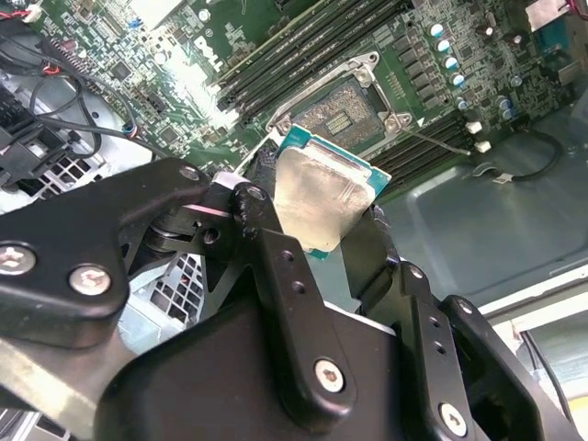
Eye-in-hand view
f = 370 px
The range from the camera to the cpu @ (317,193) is 14.5 cm.
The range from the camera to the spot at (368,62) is 26.9 cm.
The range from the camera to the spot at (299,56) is 26.6 cm.
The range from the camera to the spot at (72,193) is 7.5 cm.
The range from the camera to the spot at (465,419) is 6.8 cm.
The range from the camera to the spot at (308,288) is 8.0 cm.
